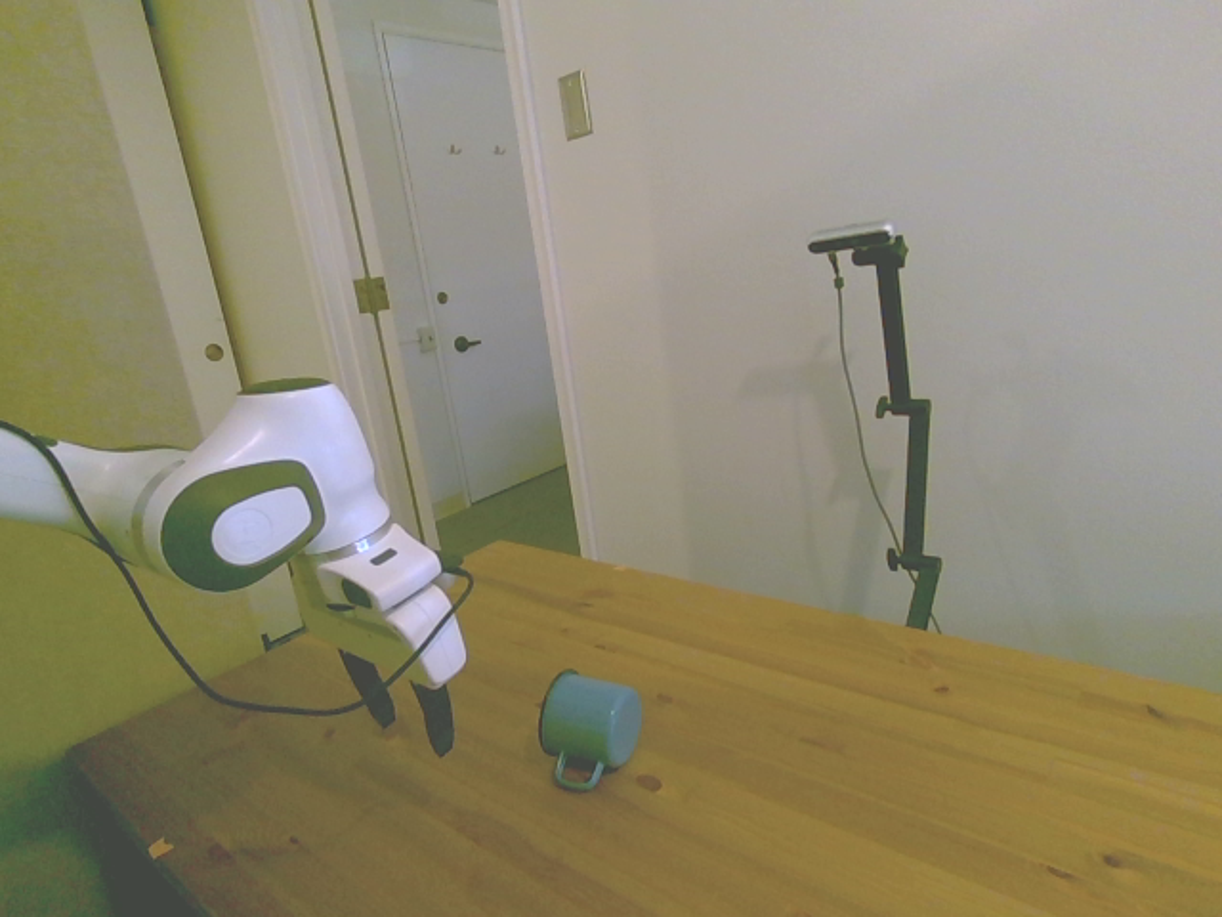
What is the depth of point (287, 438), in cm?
55.4
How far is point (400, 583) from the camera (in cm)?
58.2
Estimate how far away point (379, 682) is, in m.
0.72
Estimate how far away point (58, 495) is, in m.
0.53
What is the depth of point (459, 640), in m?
0.61
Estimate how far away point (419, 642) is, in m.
0.59
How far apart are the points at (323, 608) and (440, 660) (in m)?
0.15
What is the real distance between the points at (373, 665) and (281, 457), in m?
0.26
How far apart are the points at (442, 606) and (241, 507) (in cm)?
17.1
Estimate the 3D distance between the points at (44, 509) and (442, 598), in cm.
28.3
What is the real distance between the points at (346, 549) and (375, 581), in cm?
3.9
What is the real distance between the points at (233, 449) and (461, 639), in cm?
22.7
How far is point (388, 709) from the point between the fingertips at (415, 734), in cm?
4.2
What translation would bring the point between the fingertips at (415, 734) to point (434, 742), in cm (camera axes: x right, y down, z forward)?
2.9, -1.0, -4.6
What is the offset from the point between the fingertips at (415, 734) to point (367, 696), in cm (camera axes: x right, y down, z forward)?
-4.7, -3.4, 0.6
